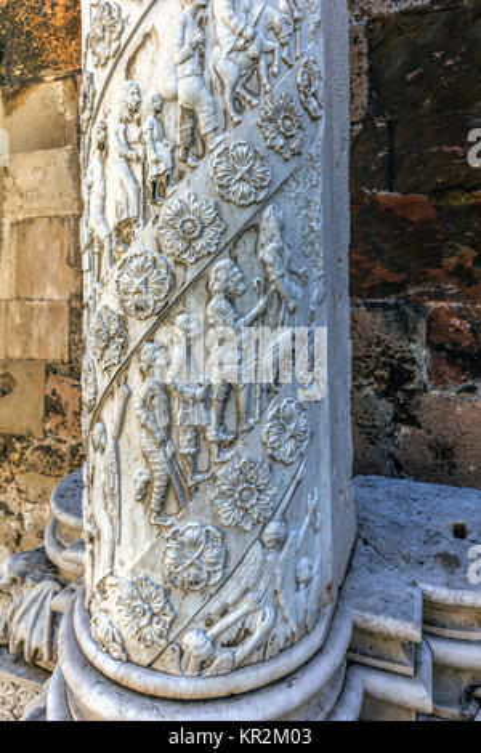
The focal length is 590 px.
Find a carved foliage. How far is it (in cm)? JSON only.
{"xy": [194, 556], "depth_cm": 104.6}
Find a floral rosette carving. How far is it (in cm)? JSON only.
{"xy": [244, 494], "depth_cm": 105.4}
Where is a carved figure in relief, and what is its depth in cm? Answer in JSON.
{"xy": [109, 484], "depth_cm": 109.9}
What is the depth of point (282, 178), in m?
1.05
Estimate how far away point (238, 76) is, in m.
0.99
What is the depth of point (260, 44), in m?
1.00
